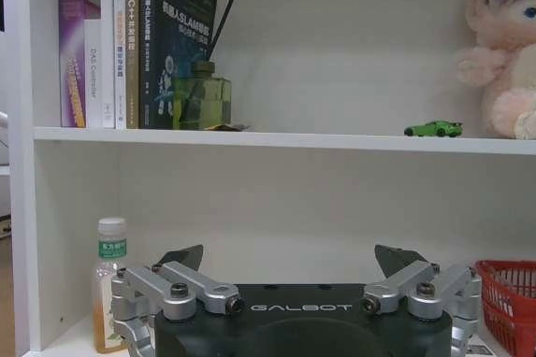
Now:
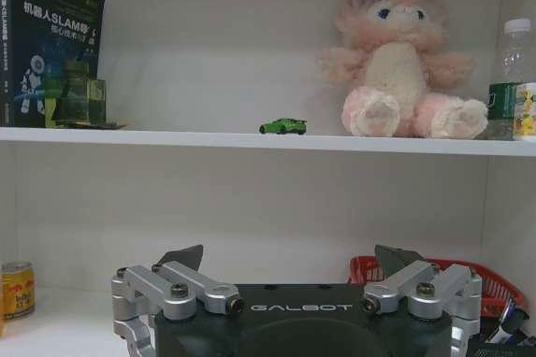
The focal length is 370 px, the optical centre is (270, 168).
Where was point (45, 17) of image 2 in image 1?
[175, 16]
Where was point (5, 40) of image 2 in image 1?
[147, 41]
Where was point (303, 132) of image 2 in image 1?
[456, 134]
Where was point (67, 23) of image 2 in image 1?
[190, 23]
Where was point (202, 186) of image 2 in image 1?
[315, 189]
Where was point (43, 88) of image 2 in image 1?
[172, 89]
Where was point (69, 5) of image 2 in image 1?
[193, 4]
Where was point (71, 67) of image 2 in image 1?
[200, 68]
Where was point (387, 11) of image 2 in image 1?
[535, 10]
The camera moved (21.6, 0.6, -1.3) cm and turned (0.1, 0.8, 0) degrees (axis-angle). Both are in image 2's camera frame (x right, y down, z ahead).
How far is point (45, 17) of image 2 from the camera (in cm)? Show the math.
Match in image 1: (175, 16)
Lens distortion: small
Corrected for the turn = (175, 16) rotated by (-0.1, -0.8, 0) degrees = (170, 16)
Shift in x = 170 − 45 = 125 px
Pixels from centre = 170 − 270 = -100 px
Depth = (focal length × move right − pixels from centre × move ahead) / shift = (370 × 21.6 − (-100) × (-1.3)) / 125 = (7992 − 130) / 125 = 7862 / 125 = 62.9 cm
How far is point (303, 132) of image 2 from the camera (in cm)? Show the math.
Match in image 1: (456, 134)
Lens distortion: small
Corrected for the turn = (456, 134) rotated by (-0.1, -0.8, 0) degrees = (450, 135)
Shift in x = 450 − 303 = 147 px
Pixels from centre = 450 − 270 = 180 px
Depth = (focal length × move right − pixels from centre × move ahead) / shift = (370 × 21.6 − 180 × (-1.3)) / 147 = (7992 − (-234)) / 147 = 8226 / 147 = 56.0 cm
